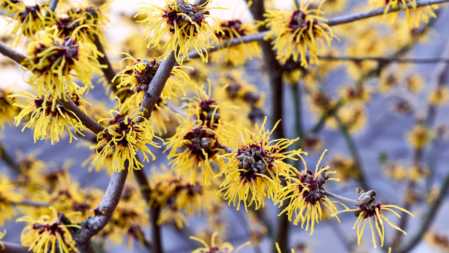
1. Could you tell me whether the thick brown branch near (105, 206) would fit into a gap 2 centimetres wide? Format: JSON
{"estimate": true}
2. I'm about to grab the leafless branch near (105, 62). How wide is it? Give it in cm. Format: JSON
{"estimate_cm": 0.5}
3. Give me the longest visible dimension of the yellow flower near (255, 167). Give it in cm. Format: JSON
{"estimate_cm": 3.9}
